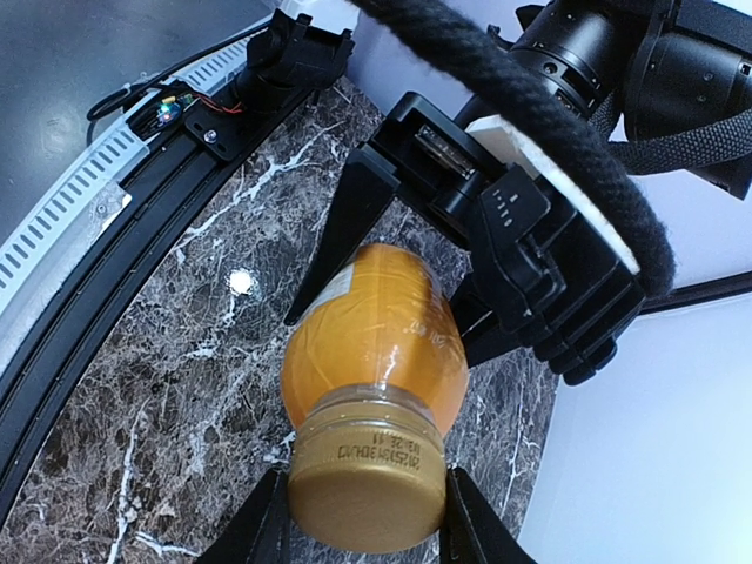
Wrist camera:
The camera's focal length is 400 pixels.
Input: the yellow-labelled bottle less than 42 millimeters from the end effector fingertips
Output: yes
